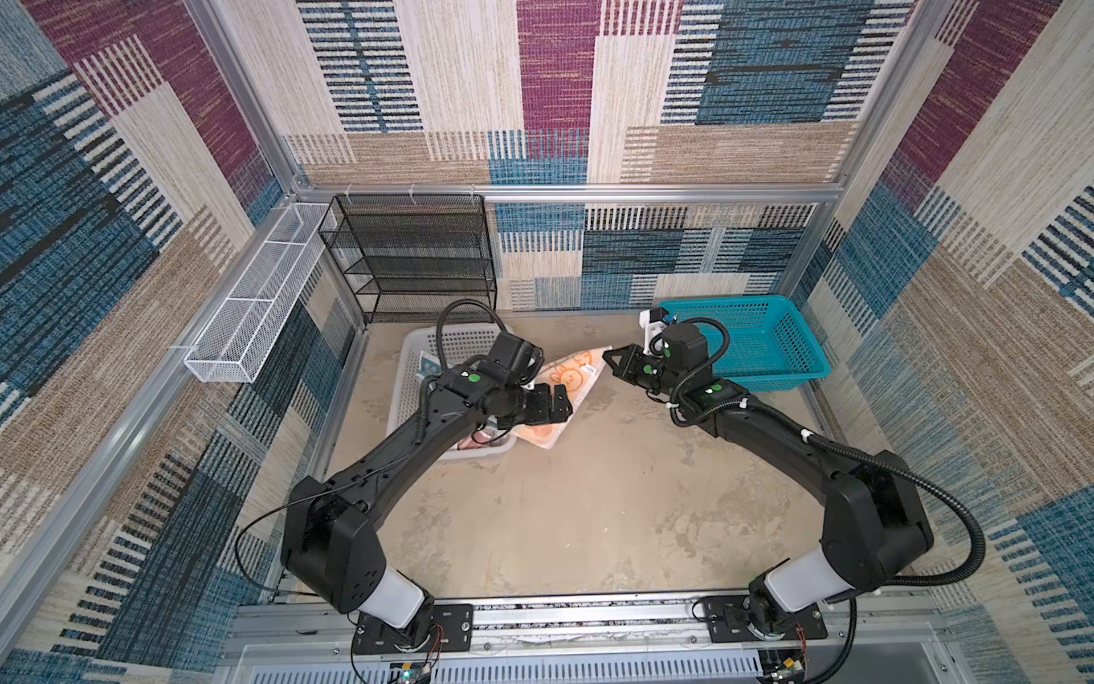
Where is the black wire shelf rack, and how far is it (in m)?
(429, 261), 1.130 m
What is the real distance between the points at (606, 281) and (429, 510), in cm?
72.6
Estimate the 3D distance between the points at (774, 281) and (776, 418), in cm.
77.6
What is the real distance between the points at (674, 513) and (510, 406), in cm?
44.5
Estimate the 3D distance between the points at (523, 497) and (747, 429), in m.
0.495
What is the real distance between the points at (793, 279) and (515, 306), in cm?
75.9
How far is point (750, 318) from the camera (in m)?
1.262
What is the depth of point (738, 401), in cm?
60.7
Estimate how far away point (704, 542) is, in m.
0.841
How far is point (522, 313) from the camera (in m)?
1.265
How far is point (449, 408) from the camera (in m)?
0.542
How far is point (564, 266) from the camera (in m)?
1.157
